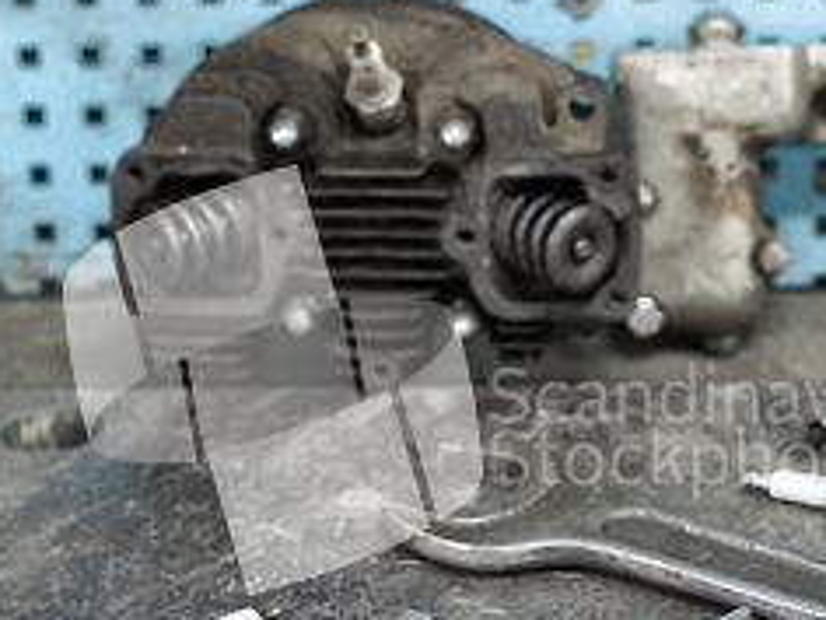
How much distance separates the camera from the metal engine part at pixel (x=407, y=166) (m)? 0.854 m
